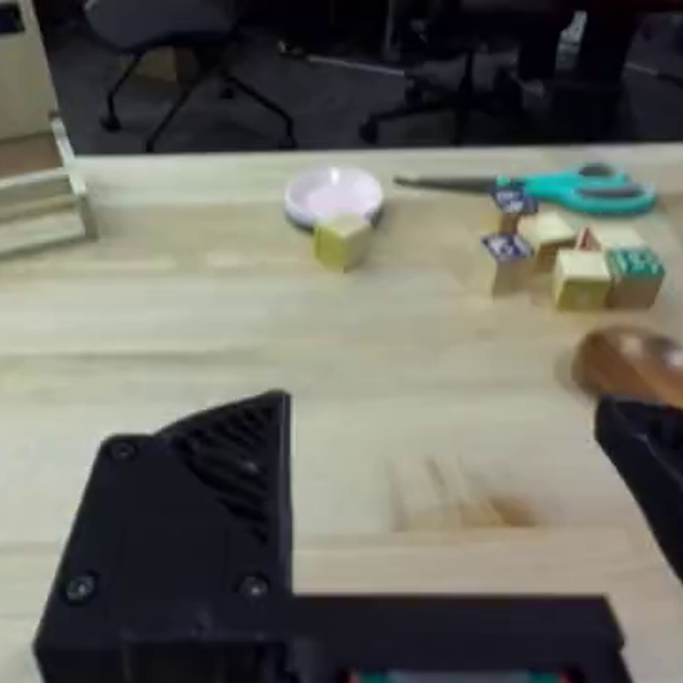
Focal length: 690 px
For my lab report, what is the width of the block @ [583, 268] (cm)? That'd be about 3.5 centimeters.
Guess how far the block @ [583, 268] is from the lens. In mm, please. It's about 457 millimeters away.
